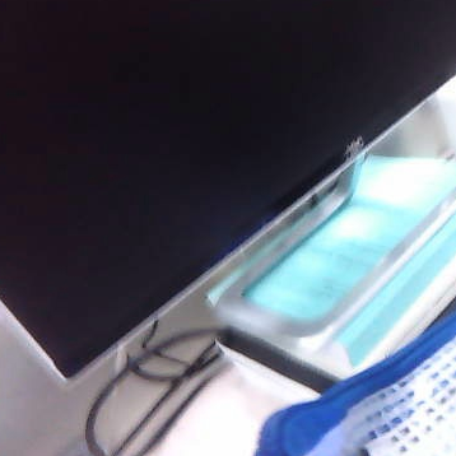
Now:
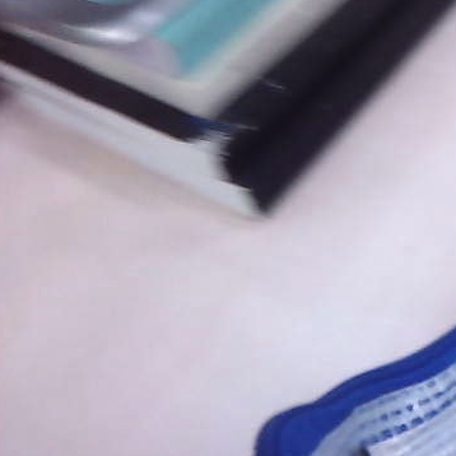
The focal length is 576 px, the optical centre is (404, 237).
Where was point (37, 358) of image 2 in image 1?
out of view
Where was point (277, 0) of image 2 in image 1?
[412, 303]
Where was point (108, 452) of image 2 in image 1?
out of view
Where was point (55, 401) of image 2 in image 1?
out of view
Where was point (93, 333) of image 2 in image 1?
out of view
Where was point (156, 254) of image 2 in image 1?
out of view
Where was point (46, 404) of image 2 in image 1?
out of view
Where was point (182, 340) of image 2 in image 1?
out of view
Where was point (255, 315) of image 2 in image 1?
out of view
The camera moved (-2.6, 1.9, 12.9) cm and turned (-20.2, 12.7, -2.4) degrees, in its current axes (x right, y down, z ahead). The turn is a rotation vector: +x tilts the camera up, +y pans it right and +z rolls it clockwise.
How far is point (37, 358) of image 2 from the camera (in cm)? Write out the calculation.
Match in image 1: out of view, so can't triangulate
Depth by eye ≈ 28.5 cm
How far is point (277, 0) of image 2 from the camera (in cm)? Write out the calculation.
Match in image 1: (412, 303)
Lens distortion: small
Corrected for the turn = (412, 303) rotated by (20.2, -12.7, 2.4) degrees = (281, 93)
Disparity in y = 93 - 0 = 93 px
Pixels from centre = 93 - 237 = -144 px
Depth = (focal length · move down - pixels from centre · move ahead) / disparity = (576 · 1.9 - (-144) · 12.9) / 93 = (1094.4 - (-1857.6)) / 93 = 2952 / 93 = 31.7 cm
